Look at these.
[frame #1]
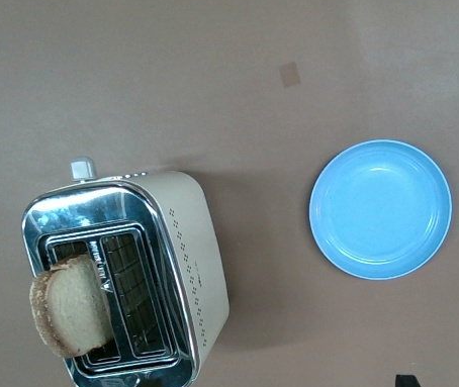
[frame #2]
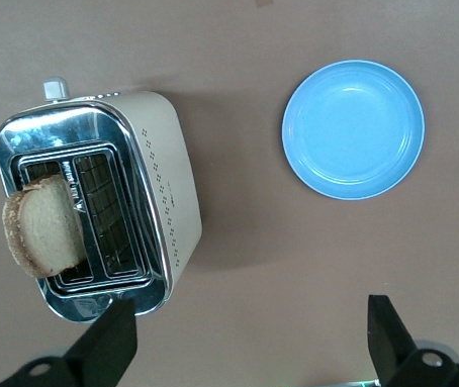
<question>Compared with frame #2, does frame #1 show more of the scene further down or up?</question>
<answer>up</answer>
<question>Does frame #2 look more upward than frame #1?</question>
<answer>no</answer>
